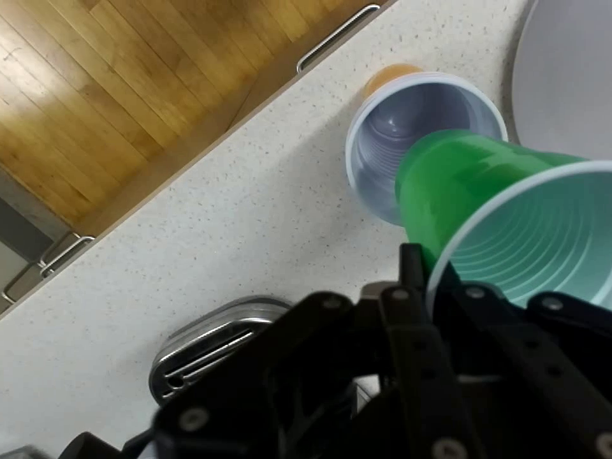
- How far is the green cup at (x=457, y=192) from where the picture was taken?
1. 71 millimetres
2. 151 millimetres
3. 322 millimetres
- 2
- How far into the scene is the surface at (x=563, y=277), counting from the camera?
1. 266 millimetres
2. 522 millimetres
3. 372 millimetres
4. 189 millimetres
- 4
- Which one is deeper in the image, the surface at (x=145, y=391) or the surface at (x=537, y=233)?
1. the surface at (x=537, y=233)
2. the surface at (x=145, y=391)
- 2
